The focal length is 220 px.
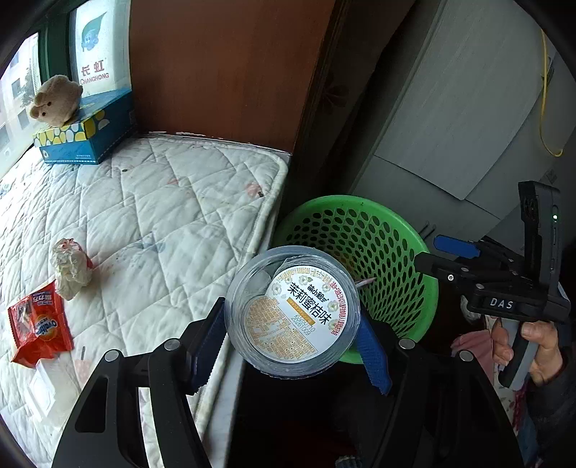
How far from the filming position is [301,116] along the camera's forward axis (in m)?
0.276

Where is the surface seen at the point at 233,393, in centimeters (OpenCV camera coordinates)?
(-4.6, 12.7, 15.5)

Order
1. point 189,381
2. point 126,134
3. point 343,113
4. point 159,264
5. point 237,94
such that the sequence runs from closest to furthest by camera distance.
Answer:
point 189,381
point 159,264
point 237,94
point 126,134
point 343,113

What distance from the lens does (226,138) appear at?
322 millimetres

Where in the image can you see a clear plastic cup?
[292,312]

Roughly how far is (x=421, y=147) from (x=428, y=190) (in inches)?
6.70

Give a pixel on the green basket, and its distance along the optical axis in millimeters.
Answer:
(392, 229), 371 millimeters

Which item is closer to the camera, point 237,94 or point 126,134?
point 237,94

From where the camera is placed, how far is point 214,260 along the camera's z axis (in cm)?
21.0

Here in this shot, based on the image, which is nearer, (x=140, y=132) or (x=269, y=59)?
(x=269, y=59)

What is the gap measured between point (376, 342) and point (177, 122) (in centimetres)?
39.7

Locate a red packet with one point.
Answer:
(39, 329)

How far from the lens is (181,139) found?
1.007ft

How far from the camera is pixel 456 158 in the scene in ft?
1.482

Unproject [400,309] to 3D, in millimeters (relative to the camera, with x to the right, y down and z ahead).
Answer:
(202, 114, 348)

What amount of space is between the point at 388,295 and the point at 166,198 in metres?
0.423

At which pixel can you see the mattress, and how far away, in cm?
[173,202], 23.8 cm

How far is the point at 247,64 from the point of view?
8.52 inches

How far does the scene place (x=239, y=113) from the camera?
0.283 meters

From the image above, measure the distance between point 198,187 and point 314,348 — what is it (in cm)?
23.6

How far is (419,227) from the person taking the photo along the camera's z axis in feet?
2.386
